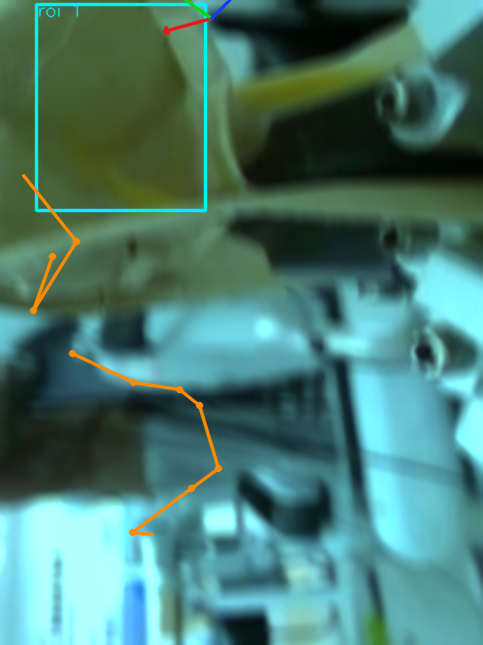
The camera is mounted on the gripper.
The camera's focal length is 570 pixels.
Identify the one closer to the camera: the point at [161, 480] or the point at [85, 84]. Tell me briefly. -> The point at [85, 84] is the nearer one.
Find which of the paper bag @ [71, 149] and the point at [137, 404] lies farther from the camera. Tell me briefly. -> The point at [137, 404] is further.
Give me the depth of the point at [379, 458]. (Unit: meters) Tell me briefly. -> It's roughly 1.11 meters from the lens.
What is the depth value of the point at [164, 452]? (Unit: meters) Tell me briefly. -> Approximately 1.70 meters.
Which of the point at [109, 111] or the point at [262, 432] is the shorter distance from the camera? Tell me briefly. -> The closer one is the point at [109, 111].
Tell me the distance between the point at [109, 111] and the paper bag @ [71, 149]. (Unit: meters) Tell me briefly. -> It comes to 0.01 meters.
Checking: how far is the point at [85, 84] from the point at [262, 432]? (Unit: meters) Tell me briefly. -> Around 1.62 meters, point to point.
